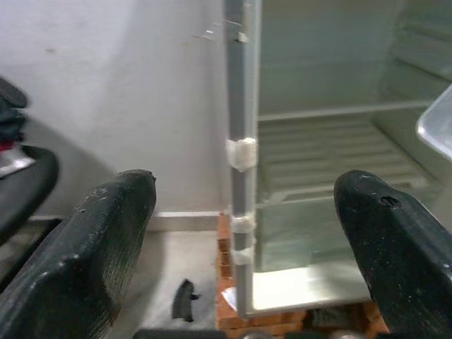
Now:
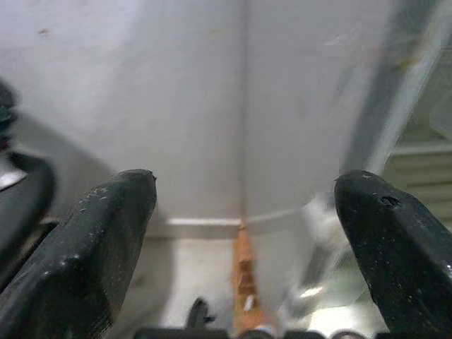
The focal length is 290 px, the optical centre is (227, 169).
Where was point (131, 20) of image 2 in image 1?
[119, 38]
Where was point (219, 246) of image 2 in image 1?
[205, 236]
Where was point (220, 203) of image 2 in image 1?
[203, 195]
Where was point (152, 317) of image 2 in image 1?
[143, 298]
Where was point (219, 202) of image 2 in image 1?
[202, 194]
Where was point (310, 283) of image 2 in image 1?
[238, 209]
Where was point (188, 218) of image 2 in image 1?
[176, 211]
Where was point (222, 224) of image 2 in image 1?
[207, 215]
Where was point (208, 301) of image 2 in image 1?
[194, 283]
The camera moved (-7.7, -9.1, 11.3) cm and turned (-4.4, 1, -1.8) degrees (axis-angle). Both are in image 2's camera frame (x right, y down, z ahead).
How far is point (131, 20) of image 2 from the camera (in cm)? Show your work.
Same point in image 1: (119, 38)
Lens distortion: small
Corrected for the turn = (119, 38) rotated by (4.4, -1, 1.8) degrees = (114, 6)
Disparity in x = 114 - 131 = -17 px
Pixels from centre = 114 - 227 = -113 px
Depth = (focal length × move right - pixels from centre × move ahead) / disparity = (290 × (-7.7) - (-113) × 11.3) / (-17) = (-2233 - (-1276.9)) / (-17) = -956.1 / (-17) = 56.2 cm
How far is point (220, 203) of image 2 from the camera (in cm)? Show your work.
Same point in image 1: (203, 195)
Lens distortion: small
Corrected for the turn = (203, 195) rotated by (4.4, -1, 1.8) degrees = (198, 172)
Disparity in y = 172 - 203 = -31 px
Pixels from centre = 172 - 169 = 3 px
Depth = (focal length × move down - pixels from centre × move ahead) / disparity = (290 × (-9.1) - 3 × 11.3) / (-31) = (-2639 - 33.9) / (-31) = -2672.9 / (-31) = 86.2 cm
